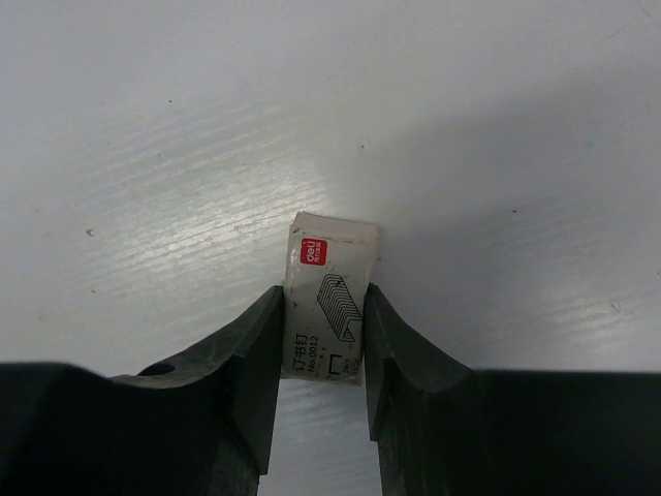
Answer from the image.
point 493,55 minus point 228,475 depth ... 0.06 meters.
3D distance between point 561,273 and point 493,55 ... 0.08 meters.
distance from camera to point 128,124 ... 0.15 meters.
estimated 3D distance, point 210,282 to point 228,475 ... 0.08 meters.
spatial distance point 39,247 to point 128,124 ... 0.06 meters.
